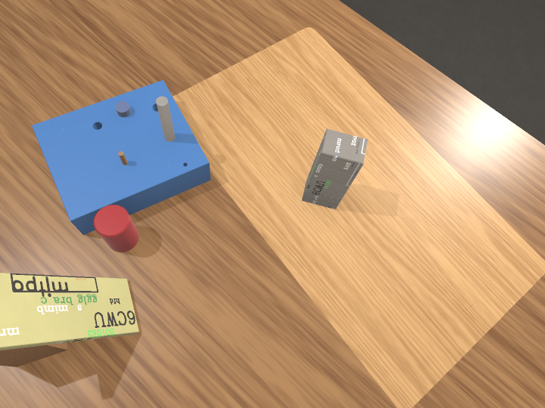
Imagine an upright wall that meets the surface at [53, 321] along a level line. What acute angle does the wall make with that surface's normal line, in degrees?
58 deg
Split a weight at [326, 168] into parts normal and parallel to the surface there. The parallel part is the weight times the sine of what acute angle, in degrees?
90 deg
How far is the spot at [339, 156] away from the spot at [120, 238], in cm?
23 cm
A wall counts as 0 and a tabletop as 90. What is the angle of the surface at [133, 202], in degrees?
0 deg
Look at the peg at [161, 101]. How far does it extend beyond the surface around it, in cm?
6 cm
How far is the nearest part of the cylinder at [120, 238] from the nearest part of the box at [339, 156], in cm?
19 cm
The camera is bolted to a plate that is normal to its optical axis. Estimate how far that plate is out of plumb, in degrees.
66 deg
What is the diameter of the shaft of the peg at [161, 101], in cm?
1 cm
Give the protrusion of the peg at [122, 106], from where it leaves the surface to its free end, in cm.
1 cm
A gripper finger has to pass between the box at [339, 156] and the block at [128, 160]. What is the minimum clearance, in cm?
11 cm
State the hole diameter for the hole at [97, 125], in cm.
1 cm
